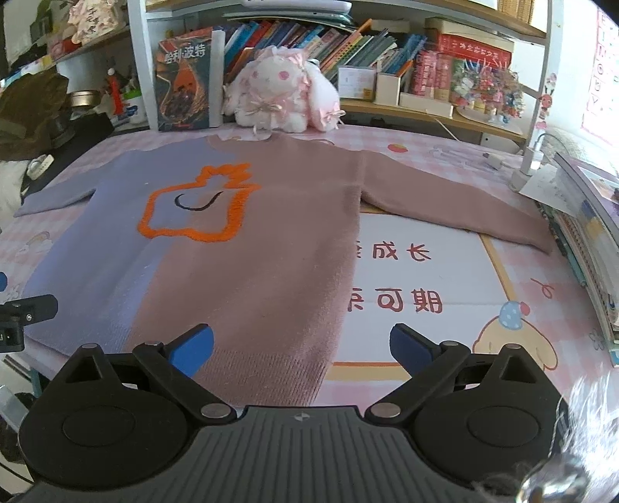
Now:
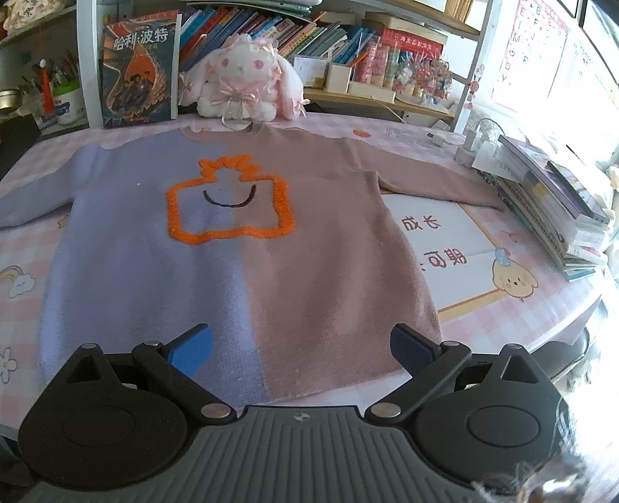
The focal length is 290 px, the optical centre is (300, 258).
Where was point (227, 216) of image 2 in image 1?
[182, 217]
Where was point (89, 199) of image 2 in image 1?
[110, 191]
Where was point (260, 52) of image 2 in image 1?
[285, 63]
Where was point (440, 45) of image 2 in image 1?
[508, 53]
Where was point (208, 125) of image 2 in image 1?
[240, 134]
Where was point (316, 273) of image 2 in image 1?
[219, 282]
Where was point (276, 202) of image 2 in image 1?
[232, 209]
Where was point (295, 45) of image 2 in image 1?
[342, 56]
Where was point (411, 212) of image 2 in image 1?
[394, 237]
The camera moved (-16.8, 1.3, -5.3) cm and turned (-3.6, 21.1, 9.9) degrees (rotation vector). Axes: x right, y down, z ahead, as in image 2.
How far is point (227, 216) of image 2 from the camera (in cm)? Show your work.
Match in image 1: (182, 217)
Lens distortion: too large to triangulate
Depth by eye ≈ 29.2 cm
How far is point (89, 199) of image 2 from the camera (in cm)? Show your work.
Match in image 1: (110, 191)
Lens distortion: too large to triangulate
Depth by eye ≈ 29.2 cm
